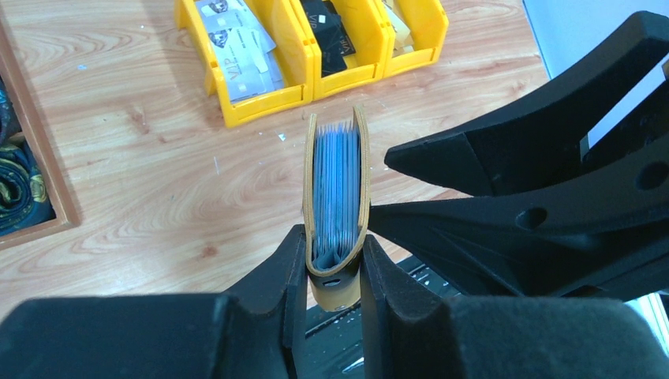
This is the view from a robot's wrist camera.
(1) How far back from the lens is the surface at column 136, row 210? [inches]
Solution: About 14.7 in from the camera.
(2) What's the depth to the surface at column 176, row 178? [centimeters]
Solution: Estimated at 39.5 cm.
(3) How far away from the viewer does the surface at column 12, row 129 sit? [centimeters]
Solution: Around 29.0 cm.
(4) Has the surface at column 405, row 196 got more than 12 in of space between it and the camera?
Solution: yep
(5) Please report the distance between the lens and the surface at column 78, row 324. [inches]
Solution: It's 1.3 in away.
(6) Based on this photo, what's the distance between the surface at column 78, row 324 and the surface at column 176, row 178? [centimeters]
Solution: That's roughly 39.9 cm.
